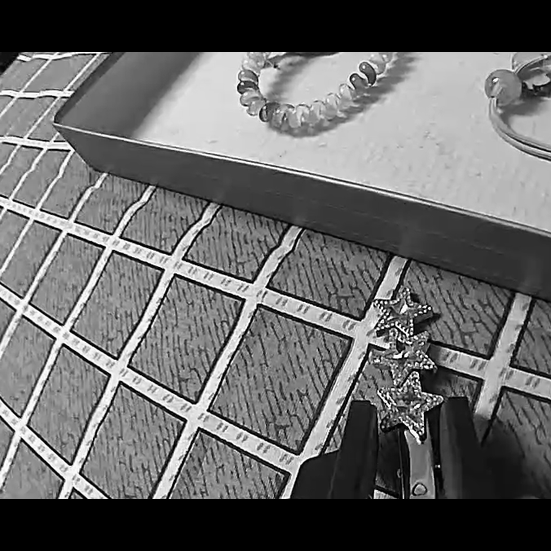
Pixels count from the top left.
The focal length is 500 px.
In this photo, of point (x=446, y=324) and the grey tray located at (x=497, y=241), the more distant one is point (x=446, y=324).
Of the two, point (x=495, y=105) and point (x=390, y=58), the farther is point (x=390, y=58).
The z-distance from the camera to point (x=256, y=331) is 158mm.
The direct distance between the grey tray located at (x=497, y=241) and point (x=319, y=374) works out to 64mm.
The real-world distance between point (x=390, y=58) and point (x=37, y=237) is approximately 188mm.
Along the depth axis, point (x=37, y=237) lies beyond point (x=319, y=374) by 95mm.
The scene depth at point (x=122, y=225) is 209mm.
